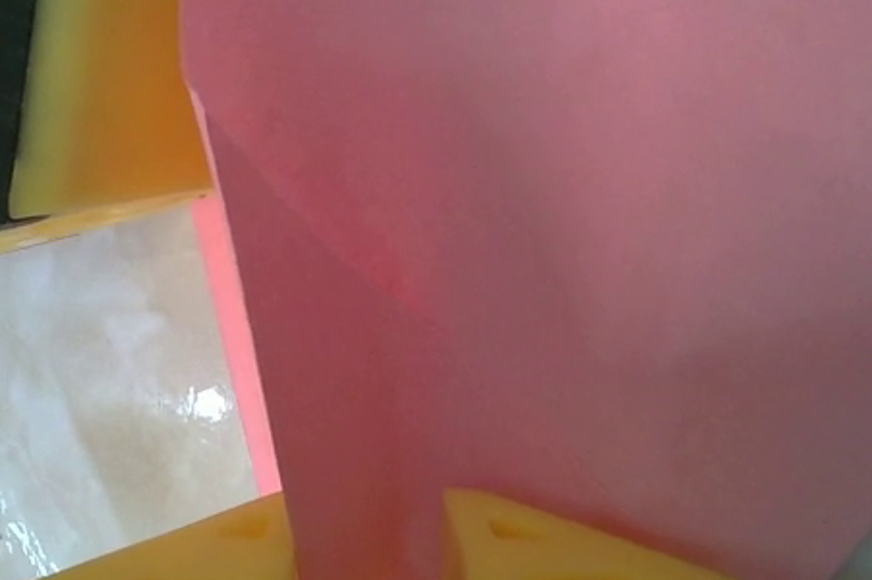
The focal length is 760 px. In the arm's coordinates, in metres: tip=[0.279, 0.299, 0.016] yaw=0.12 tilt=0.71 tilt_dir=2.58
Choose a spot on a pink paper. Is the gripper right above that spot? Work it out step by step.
Pink paper: pixel (594, 70)
Going straight down, the gripper lands at: (383, 525)
Gap right in the picture: about 0.026 m
Gap up in the picture: about 0.052 m
Picture right, in the arm's axes = (cos(yaw), sin(yaw)) = (cos(0.12), sin(0.12)) = (0.993, 0.120)
Picture up, in the arm's axes = (-sin(yaw), cos(yaw)) = (-0.120, 0.993)
Move = gap right * picture right + gap up * picture up = 0.026 * (0.993, 0.120) + 0.052 * (-0.120, 0.993) = (0.020, 0.055) m
Goal = tip + move = (0.279, 0.299) + (0.020, 0.055) = (0.299, 0.354) m
Length of the move = sqrt(0.020^2 + 0.055^2) = 0.059 m
Lined up (within 0.02 m)? 0.059 >= 0.02, so no
